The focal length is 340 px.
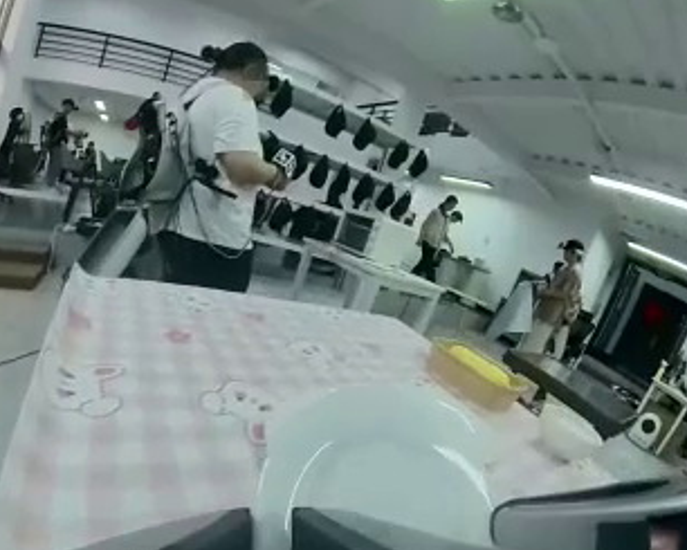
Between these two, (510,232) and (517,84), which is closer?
(517,84)

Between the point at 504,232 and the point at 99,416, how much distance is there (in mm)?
6276

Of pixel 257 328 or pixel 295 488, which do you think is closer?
pixel 295 488

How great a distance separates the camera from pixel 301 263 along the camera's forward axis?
245.9 cm

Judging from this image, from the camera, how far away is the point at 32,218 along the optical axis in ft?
8.84

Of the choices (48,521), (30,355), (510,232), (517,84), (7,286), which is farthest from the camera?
(510,232)

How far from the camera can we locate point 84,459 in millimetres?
156

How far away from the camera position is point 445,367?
56.6 cm

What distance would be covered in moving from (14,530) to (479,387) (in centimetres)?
56.7

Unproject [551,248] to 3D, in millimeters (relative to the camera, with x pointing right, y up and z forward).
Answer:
(3364, 528, 5399)

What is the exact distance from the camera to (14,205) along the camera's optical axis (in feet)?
9.79

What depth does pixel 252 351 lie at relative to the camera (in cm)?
40.9

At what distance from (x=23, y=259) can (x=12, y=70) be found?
149.59 inches

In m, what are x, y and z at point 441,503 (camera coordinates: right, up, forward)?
(0.052, -0.106, 0.140)

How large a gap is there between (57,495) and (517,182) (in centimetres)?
655.3

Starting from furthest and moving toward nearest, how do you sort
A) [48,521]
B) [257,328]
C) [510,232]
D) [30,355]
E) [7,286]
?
[510,232]
[7,286]
[30,355]
[257,328]
[48,521]

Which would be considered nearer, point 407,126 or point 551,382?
point 551,382

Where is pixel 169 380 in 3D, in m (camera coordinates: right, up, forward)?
(-0.163, -0.097, 0.281)

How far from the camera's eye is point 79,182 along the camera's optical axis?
2.67 metres

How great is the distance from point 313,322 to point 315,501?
492mm

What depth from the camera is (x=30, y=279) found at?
174.3 centimetres

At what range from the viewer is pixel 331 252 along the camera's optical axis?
2182 mm

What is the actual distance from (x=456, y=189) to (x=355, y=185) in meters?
3.62
